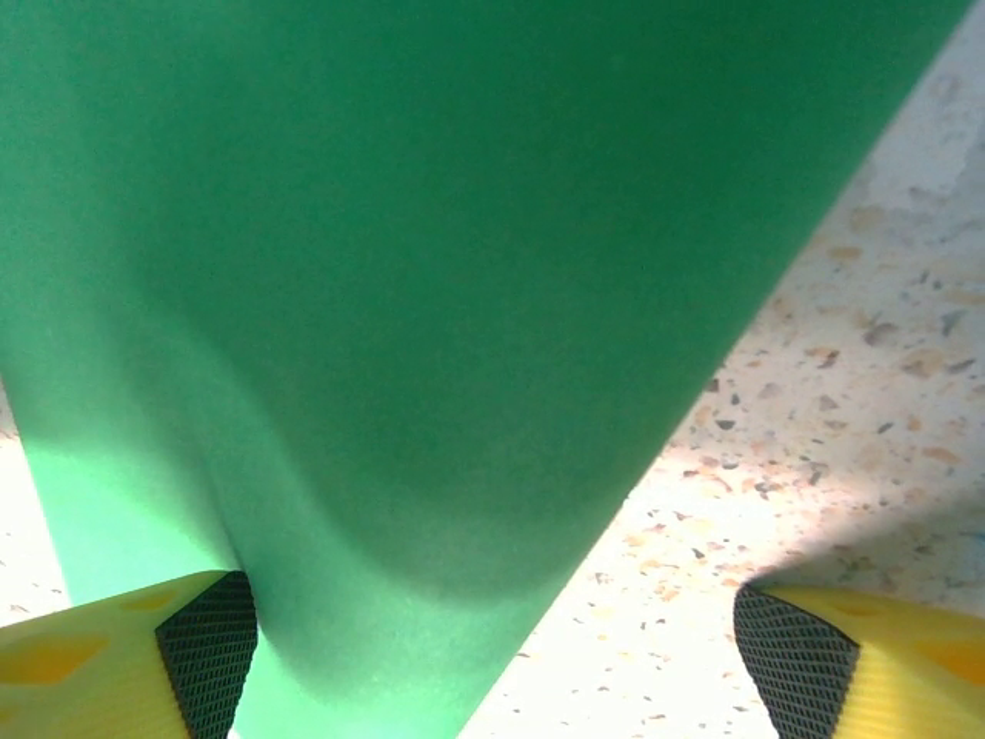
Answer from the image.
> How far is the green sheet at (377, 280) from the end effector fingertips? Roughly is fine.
approximately 6 centimeters
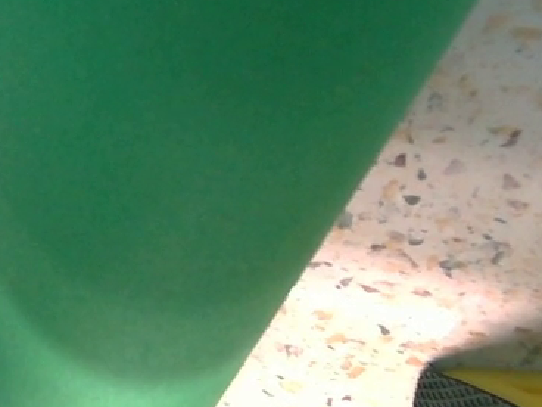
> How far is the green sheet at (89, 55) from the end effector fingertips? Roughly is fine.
approximately 5 centimeters
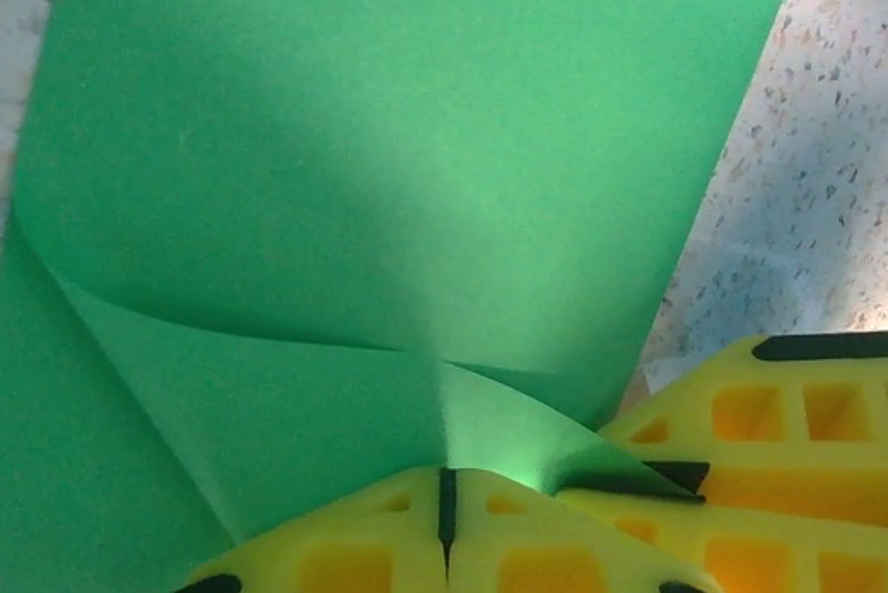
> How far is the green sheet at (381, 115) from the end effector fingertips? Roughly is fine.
approximately 5 centimeters
